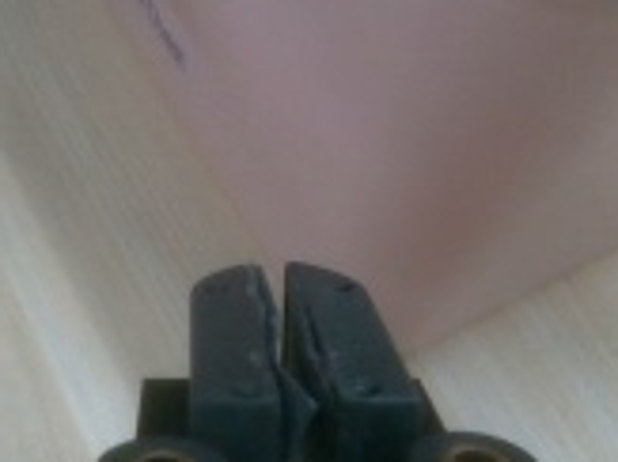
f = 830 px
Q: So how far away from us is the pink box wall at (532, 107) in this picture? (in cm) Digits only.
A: 11.7
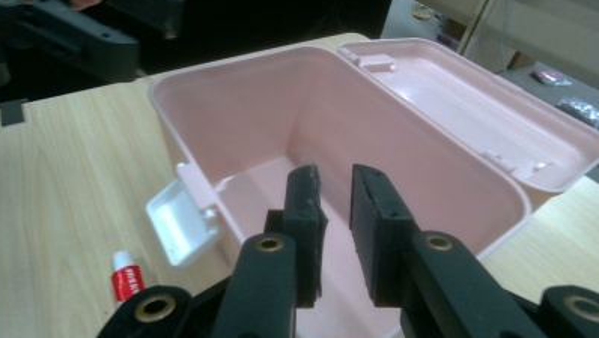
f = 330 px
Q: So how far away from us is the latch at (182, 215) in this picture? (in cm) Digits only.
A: 18.1
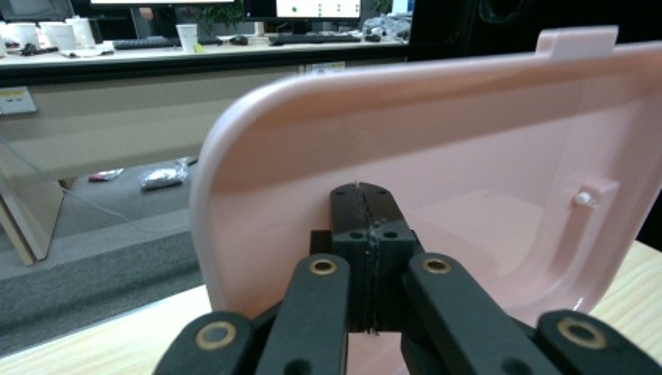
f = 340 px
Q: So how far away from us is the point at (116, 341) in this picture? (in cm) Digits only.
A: 33.4
